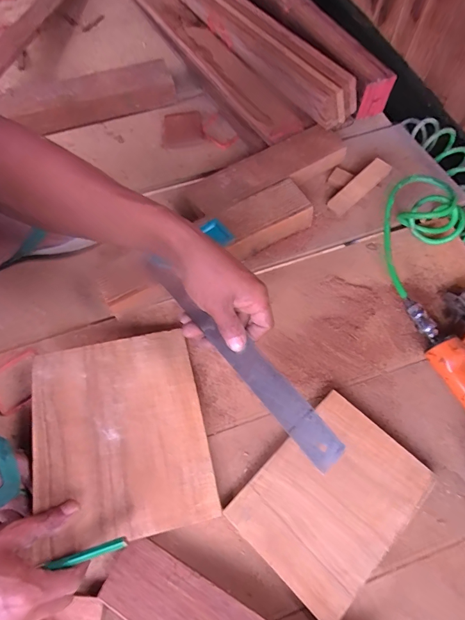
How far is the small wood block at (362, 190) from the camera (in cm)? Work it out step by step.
Opposite edges: (332, 211), (386, 162)
Physical size ~ 11.4 cm
Size in pixels = sqrt((386 - 332)**2 + (211 - 162)**2) = 73 px
Focal length ~ 370 px
Distance from the camera = focal length * physical size / size in pixels = 370 * 11.4 / 73 = 57.8 cm
